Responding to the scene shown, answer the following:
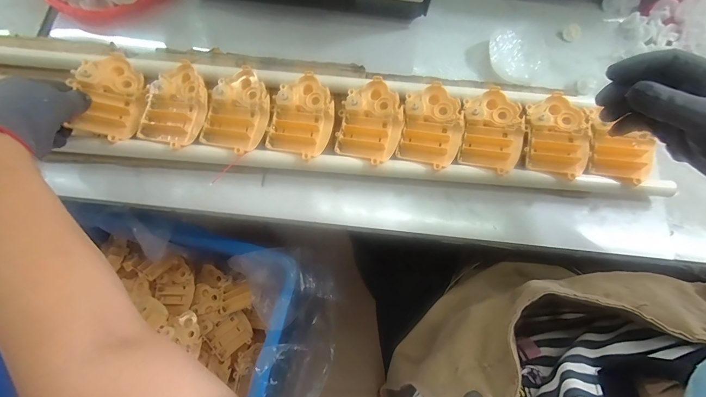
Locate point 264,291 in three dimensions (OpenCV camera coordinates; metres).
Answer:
(-0.121, 0.127, 0.443)

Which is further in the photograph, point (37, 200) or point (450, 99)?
point (450, 99)

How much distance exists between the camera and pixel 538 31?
0.449 metres

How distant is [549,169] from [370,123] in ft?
0.701

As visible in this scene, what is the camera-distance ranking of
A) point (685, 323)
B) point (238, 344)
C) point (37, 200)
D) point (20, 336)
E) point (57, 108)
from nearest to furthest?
point (20, 336)
point (685, 323)
point (37, 200)
point (57, 108)
point (238, 344)

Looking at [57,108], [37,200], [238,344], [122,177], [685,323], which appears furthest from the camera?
[238,344]

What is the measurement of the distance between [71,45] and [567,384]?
2.037ft

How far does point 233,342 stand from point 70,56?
18.77 inches

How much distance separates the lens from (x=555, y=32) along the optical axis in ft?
1.491

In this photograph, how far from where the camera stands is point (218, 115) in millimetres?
376

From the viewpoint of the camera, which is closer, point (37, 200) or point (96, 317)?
point (96, 317)

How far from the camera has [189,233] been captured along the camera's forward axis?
449mm

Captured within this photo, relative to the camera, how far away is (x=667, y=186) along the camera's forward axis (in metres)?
0.379

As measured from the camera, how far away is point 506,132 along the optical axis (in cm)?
38.0

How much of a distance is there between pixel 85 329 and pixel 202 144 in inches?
8.63

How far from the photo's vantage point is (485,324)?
29.6 cm

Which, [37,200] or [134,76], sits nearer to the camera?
[37,200]

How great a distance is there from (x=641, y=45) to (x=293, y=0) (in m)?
0.472

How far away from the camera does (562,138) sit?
38.6 cm

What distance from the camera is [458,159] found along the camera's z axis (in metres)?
0.378

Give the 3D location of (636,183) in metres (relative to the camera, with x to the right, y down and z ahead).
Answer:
(0.324, -0.017, 0.370)

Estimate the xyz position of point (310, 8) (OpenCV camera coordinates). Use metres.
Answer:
(-0.058, -0.260, 0.442)

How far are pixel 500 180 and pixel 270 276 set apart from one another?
12.58 inches
